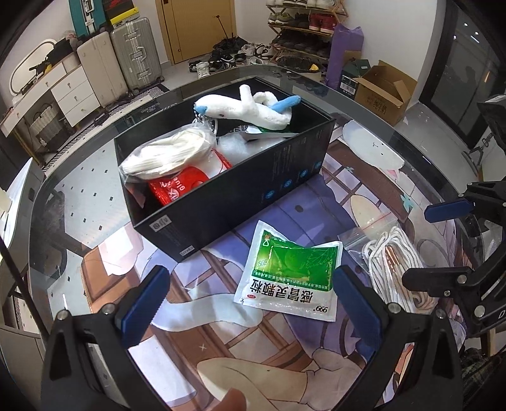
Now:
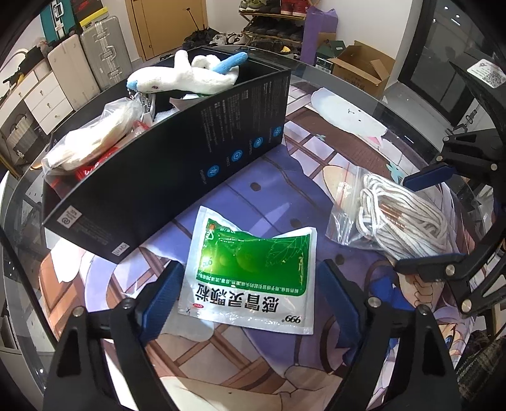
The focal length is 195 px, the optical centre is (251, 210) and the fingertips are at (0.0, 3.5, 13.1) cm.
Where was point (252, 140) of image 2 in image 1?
[300, 172]
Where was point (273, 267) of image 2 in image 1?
[311, 269]
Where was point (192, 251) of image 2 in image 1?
[250, 254]
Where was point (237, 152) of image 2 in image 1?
[289, 181]
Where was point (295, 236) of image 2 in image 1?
[327, 247]
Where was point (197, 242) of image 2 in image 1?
[255, 248]
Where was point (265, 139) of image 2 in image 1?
[309, 171]
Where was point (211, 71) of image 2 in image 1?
[270, 110]
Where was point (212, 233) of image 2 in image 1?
[267, 241]
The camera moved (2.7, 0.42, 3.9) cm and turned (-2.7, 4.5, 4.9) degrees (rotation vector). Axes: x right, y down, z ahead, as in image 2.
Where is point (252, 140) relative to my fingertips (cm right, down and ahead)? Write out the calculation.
Match in image 1: (300, 172)
Lens distortion: small
Corrected for the turn = (300, 172) rotated by (2.7, -4.5, -4.9) degrees = (281, 160)
Parallax in x = 281 - 252 = 29 px
Pixels from centre = 281 - 251 = 30 px
Depth = (focal length · move right - pixels from centre · move ahead) / parallax = (195 · 2.7 - 30 · 3.9) / 29 = (526.5 - 117) / 29 = 409.5 / 29 = 14.1 cm
Right of the camera ≈ 0.0 cm
Down from the camera ≈ -5.3 cm
From the fingertips = (right, down, depth) - fingertips = (0.0, -5.3, 14.1) - (0.0, 3.5, 13.1) = (0.0, -8.8, 1.0) cm
Would closing now pinch that exact spot? no
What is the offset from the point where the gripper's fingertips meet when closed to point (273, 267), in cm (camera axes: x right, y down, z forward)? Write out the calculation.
Match in image 1: (311, 269)
Lens distortion: too large to triangulate
Depth ≈ 10.9 cm
Right of the camera = (x - centre x) · depth / focal length = (273 - 251) · 10.9 / 195 = 1.2 cm
Down from the camera = (y - centre y) · depth / focal length = (267 - 210) · 10.9 / 195 = 3.2 cm
From the fingertips = (right, down, depth) - fingertips = (1.2, 3.2, 10.9) - (0.0, 3.5, 13.1) = (1.2, -0.3, -2.2) cm
Would closing now pinch that exact spot? yes
